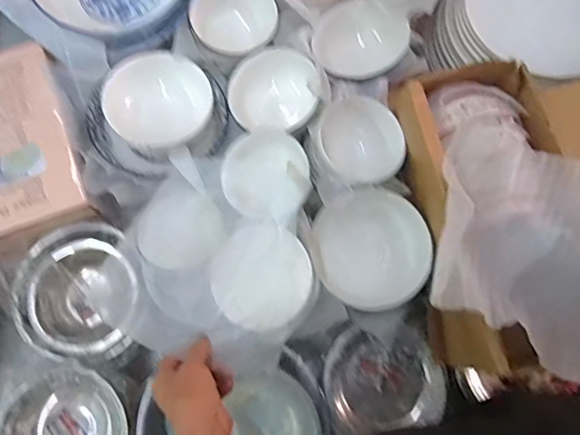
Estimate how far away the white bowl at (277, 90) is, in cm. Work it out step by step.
Edges: (226, 88), (327, 88)
Real size ≈ 13.9 cm
Size in the image = 327 − 226 = 101 px
Focal length ≈ 490 px
Depth = focal length × real size ÷ size in the image = 490 × 13.9 ÷ 101 = 67.4 cm
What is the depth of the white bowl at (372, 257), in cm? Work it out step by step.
Edges: (372, 186), (372, 312)
Real size ≈ 16.3 cm
Size in the image = 312 − 186 = 126 px
Depth = focal length × real size ÷ size in the image = 490 × 16.3 ÷ 126 = 63.4 cm
